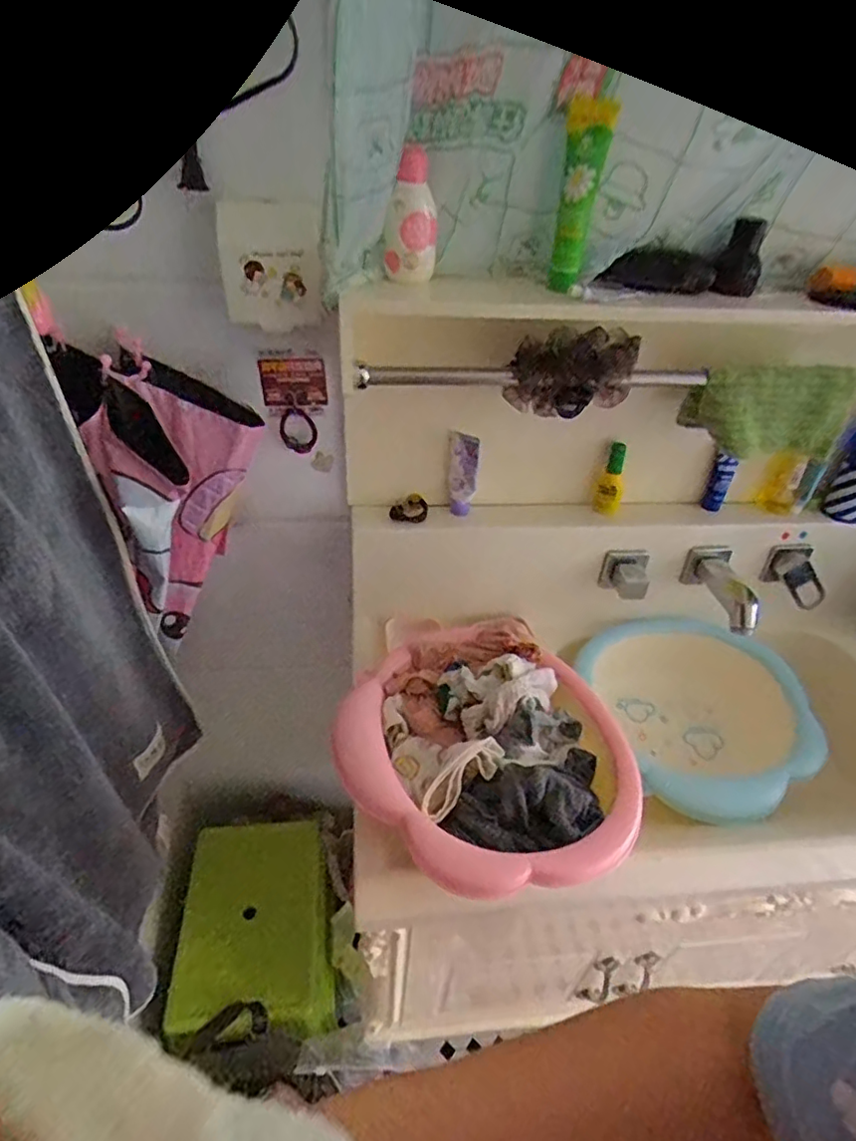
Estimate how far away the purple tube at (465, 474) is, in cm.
76.9
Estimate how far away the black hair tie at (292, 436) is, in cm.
72.8
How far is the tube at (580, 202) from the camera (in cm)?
55.7
